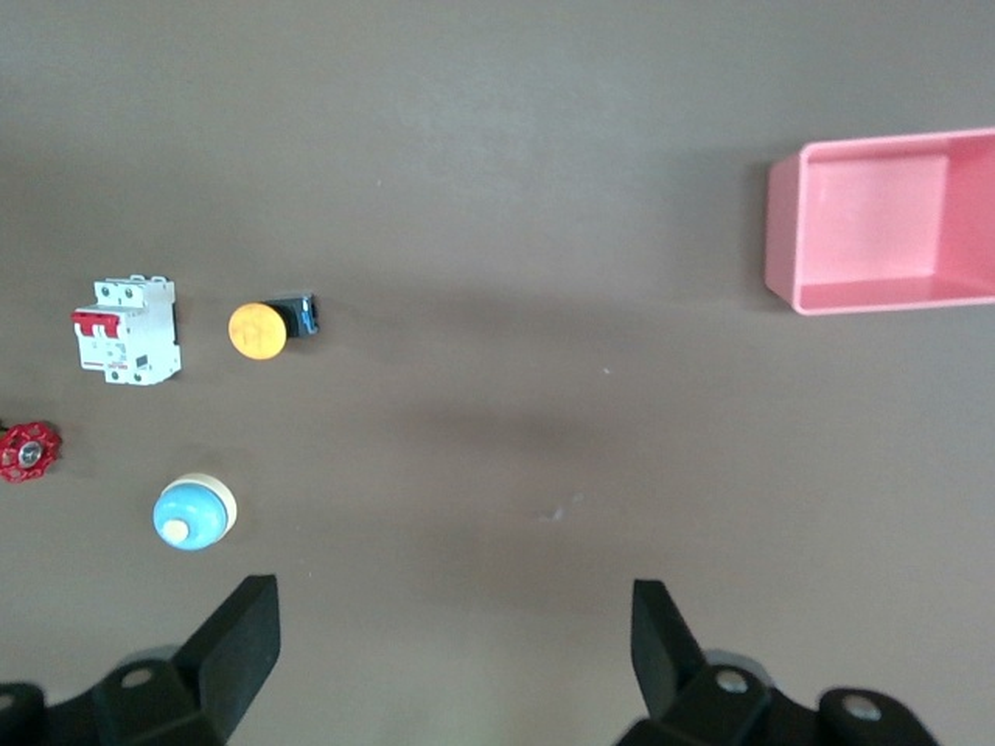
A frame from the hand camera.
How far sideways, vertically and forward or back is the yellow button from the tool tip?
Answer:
left by 153 mm; up by 62 mm; forward by 254 mm
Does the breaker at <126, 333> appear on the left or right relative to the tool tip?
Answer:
left
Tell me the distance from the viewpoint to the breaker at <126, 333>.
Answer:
roughly 424 mm
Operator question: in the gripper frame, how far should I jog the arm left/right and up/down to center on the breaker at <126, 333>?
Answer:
left by 253 mm; up by 59 mm
